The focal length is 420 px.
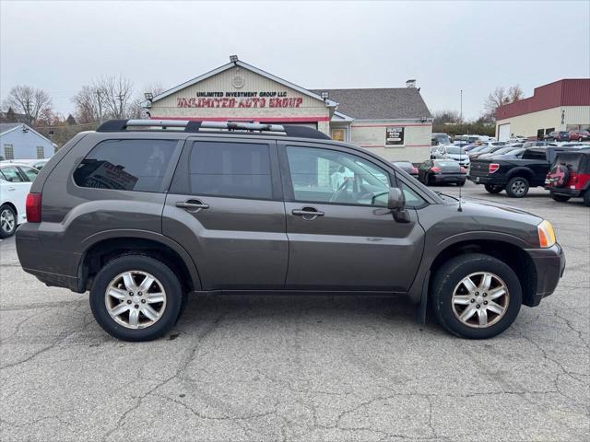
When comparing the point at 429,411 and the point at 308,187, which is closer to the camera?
the point at 429,411

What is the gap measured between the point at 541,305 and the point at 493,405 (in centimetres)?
242

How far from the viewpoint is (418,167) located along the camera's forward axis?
23.5m

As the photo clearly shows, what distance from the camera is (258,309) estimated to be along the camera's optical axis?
4.59 metres

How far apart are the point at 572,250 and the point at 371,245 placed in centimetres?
571

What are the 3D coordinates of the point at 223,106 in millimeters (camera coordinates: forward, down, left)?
(20203, -5531, 3443)

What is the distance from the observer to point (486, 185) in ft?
56.4

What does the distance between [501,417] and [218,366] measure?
2070mm

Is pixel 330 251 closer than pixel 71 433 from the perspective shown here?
No

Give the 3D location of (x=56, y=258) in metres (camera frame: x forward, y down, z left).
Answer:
(3.71, 0.33, 2.11)

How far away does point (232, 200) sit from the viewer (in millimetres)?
3697

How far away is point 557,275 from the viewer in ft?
12.6

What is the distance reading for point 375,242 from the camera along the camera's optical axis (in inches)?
146

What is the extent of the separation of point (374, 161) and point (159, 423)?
272cm

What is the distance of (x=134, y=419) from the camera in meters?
2.71

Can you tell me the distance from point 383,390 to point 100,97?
73412 mm

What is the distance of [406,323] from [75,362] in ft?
9.92

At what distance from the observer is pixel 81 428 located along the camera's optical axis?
2.62 metres

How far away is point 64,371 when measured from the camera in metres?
3.29

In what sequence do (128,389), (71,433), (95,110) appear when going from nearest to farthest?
1. (71,433)
2. (128,389)
3. (95,110)

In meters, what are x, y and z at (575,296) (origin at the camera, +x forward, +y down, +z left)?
(5.03, 0.91, -3.37)

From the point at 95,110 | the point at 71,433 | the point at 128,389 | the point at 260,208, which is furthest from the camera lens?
the point at 95,110

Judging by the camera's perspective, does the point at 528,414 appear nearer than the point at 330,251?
Yes
